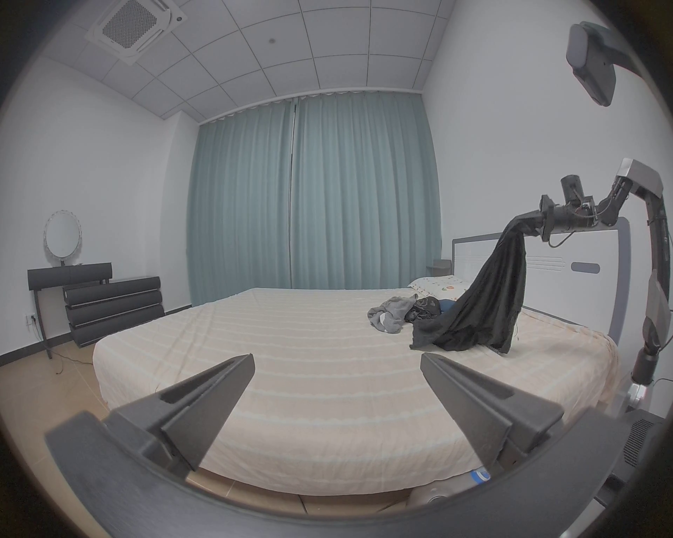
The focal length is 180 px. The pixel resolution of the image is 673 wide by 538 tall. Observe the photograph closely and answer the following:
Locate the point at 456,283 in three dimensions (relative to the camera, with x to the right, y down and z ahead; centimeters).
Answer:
(87.6, 10.6, 117.0)

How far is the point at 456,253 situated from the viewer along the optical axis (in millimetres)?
1492

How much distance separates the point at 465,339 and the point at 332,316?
0.607 m

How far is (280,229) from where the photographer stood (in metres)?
2.008

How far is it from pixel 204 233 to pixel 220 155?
111.6 cm

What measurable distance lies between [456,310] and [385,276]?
57.06 inches

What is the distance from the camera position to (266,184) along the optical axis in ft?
6.503

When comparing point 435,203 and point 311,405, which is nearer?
point 311,405

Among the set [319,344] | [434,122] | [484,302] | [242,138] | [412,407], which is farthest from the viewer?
[242,138]

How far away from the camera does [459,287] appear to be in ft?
3.337

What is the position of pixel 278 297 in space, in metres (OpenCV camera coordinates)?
(-0.430, 0.220, 1.320)

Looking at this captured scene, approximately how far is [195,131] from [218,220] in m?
1.654

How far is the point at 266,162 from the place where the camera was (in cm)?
196.2

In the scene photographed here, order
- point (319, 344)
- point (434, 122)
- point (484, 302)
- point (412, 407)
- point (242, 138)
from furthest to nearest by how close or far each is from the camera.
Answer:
point (242, 138) → point (434, 122) → point (319, 344) → point (484, 302) → point (412, 407)

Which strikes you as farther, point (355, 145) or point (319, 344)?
point (355, 145)

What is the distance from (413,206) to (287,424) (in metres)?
2.109

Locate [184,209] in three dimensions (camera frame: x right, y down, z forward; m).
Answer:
(-2.164, -0.840, 2.064)

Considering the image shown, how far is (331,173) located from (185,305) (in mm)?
2665

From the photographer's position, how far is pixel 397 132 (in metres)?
1.796

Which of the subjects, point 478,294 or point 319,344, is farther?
point 319,344

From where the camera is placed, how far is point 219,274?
7.017 ft

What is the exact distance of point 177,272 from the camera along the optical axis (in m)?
2.030

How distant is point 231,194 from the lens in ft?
6.680
